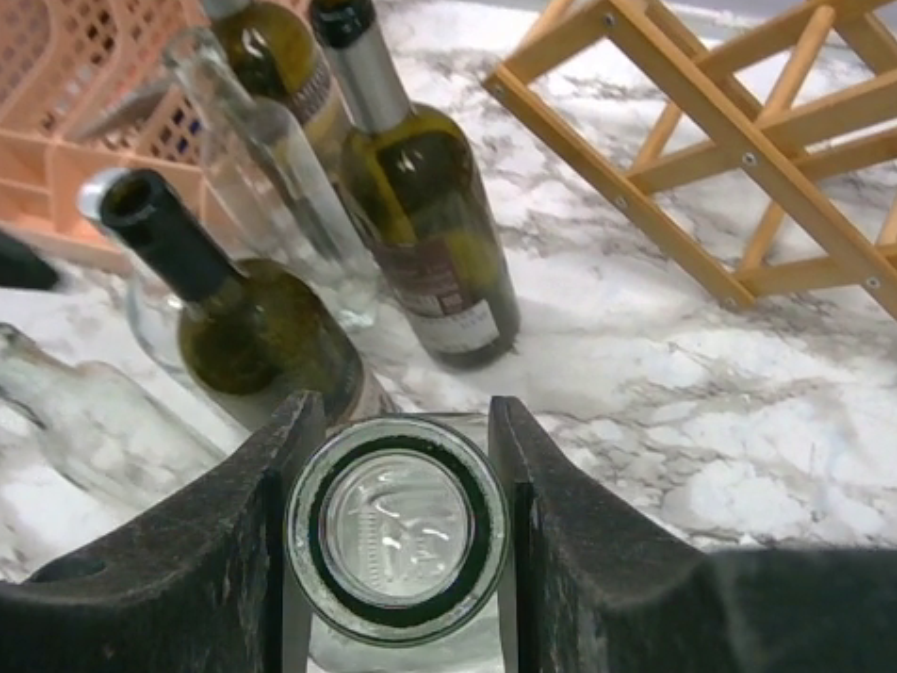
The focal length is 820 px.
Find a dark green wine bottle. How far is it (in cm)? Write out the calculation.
Location: (411, 191)
Edge pixels: (344, 197), (471, 150)
Apparent span = √((471 - 344)² + (197 - 150)²) = 135 px
Actual span ≈ 7.1 cm
Distance from the camera = focal length · actual span / apparent span = 820 · 7.1 / 135 = 43.1 cm
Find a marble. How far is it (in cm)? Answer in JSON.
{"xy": [773, 425], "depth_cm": 50.4}
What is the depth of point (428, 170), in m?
0.414
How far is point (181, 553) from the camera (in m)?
0.079
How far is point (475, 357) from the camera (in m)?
0.552
